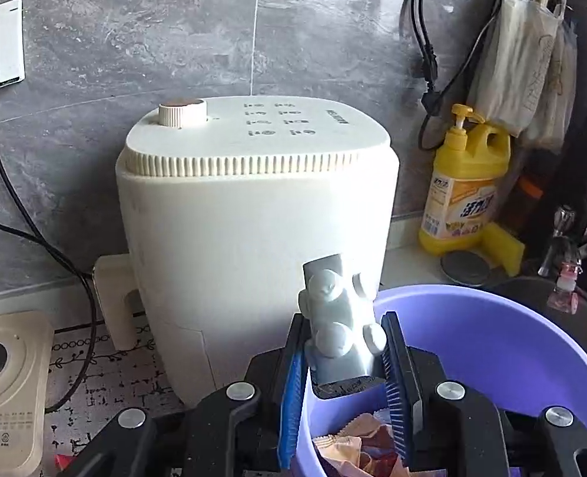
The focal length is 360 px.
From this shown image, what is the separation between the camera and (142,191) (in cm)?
19.4

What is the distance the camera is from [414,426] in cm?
6.8

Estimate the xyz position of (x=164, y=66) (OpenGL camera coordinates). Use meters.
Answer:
(-0.142, 0.179, -0.338)

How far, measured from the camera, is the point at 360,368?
0.302 feet

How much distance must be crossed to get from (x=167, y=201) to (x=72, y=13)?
27.1 centimetres

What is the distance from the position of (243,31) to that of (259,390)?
37.7cm

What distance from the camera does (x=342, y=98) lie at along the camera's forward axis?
435 millimetres

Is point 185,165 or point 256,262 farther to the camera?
point 256,262

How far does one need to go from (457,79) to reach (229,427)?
55.3 centimetres

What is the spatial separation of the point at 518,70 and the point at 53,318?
0.738 meters

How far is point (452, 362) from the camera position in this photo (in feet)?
0.834

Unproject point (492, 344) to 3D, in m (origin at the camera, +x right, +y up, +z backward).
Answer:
(0.146, -0.081, -0.232)

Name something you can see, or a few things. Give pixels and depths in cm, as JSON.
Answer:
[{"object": "cream appliance", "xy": [255, 233], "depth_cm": 20.5}, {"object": "purple bucket", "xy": [531, 345], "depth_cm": 20.8}]

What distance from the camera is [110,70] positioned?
315 millimetres

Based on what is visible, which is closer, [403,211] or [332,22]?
[332,22]

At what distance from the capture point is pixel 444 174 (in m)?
0.490

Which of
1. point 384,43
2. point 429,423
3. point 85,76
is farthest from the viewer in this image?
point 384,43

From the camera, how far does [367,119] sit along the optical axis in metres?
0.279
